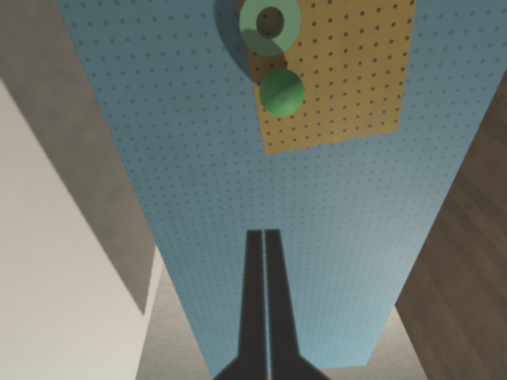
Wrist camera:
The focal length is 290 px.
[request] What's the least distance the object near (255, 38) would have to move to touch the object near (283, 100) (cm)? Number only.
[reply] 1.6
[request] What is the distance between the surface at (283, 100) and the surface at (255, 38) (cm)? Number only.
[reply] 7.6
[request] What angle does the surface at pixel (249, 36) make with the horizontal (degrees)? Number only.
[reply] 0
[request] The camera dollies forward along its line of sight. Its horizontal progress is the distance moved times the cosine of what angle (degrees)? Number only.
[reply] 51
